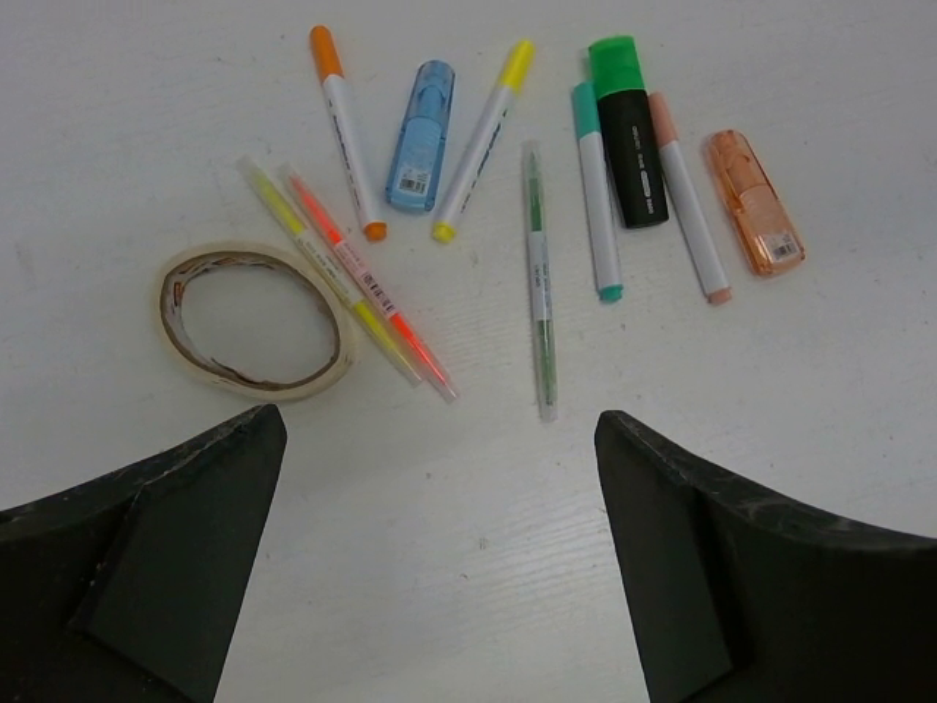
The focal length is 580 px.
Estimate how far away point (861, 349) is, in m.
0.32
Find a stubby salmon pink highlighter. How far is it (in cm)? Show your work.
Position in the image: (754, 202)
Edges: (716, 134), (784, 270)
Span in pixels = √((784 − 716)² + (270 − 134)²) = 152 px
Actual span ≈ 8.5 cm
Distance from the camera = focal length × actual span / span in pixels = 580 × 8.5 / 152 = 32.4 cm
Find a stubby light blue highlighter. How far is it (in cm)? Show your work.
Position in the image: (420, 135)
Edges: (399, 131), (445, 140)
Span in pixels = √((445 − 399)² + (140 − 131)²) = 47 px
Actual span ≈ 2.5 cm
Distance from the camera = focal length × actual span / span in pixels = 580 × 2.5 / 47 = 30.9 cm
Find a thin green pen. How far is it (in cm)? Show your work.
Position in the image: (540, 280)
Edges: (530, 142), (548, 420)
Span in pixels = √((548 − 530)² + (420 − 142)²) = 279 px
Actual span ≈ 15.4 cm
Distance from the camera = focal length × actual span / span in pixels = 580 × 15.4 / 279 = 32.0 cm
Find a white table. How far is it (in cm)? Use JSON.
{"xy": [441, 588], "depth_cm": 29.7}
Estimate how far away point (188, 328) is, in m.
0.30
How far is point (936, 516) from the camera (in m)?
0.31
